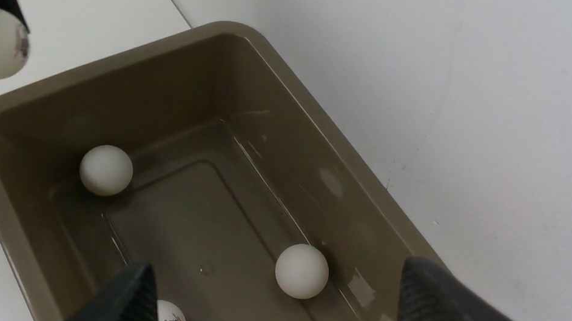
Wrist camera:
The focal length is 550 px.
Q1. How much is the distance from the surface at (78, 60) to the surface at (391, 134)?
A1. 31.2 centimeters.

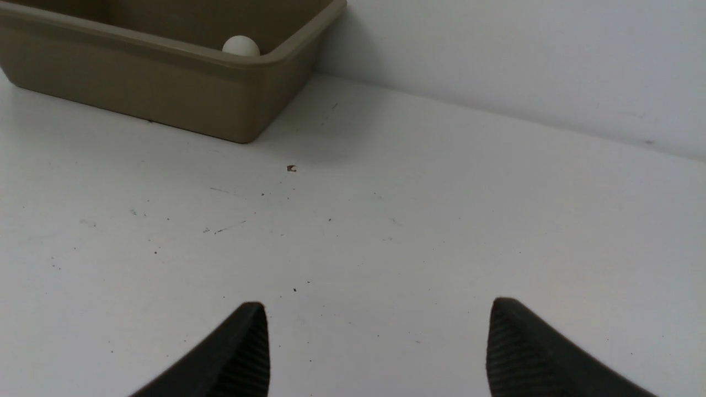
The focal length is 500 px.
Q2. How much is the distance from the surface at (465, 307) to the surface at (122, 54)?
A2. 32.6 centimeters.

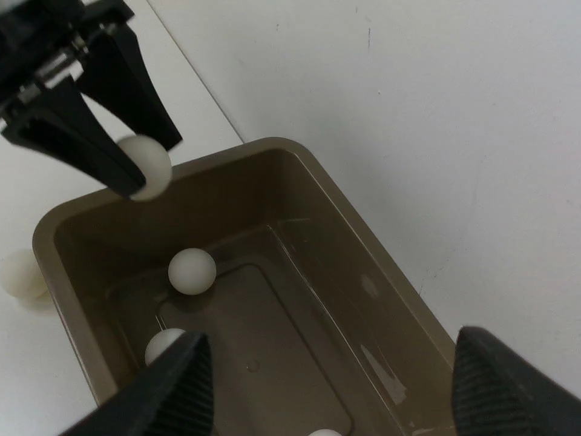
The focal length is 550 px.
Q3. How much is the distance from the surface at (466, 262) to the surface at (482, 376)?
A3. 26.9 centimeters.

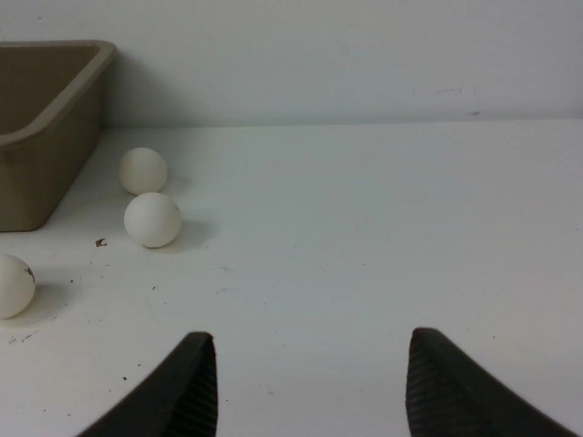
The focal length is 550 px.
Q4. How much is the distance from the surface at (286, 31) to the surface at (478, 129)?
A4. 21.8 centimeters.

